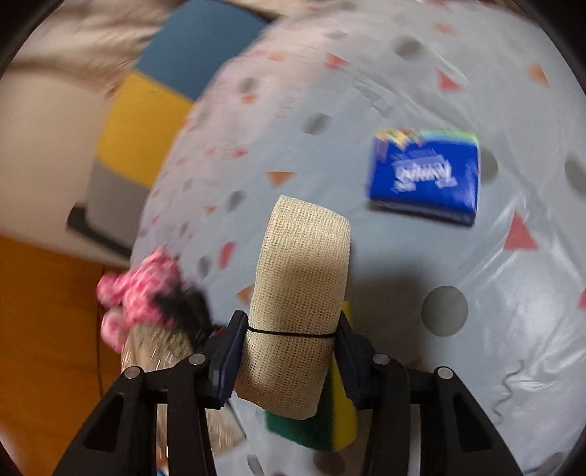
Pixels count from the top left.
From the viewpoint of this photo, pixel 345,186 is 0.175 metres away.
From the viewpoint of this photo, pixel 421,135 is 0.108 metres away.
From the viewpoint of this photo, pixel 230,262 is 0.260 metres away.
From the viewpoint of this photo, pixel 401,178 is 0.116 metres away.
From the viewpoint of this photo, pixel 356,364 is 0.075 metres away.
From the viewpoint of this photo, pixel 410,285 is 0.126 metres away.
